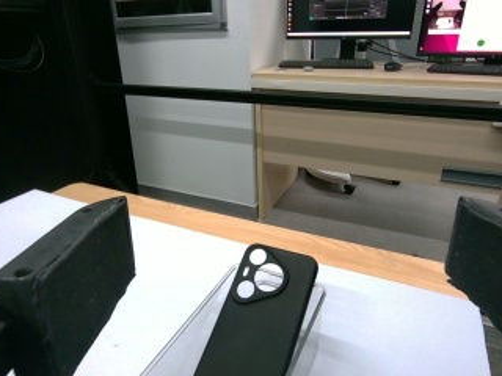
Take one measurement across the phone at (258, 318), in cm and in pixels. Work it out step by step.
Actual size ~ 8.1 cm
Edge pixels: (223, 304), (304, 338)
Size in the image = sqrt((304 - 223)**2 + (338 - 304)**2) = 88 px
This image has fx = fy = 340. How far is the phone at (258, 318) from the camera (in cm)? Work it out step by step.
Distance from the camera = focal length * actual size / size in the image = 340 * 8.1 / 88 = 31.3 cm
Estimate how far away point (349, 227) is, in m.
1.73
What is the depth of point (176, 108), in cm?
173.4
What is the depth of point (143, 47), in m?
1.64
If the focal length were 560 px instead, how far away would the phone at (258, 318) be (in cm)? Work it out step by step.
Distance from the camera = focal length * actual size / size in the image = 560 * 8.1 / 88 = 51.5 cm
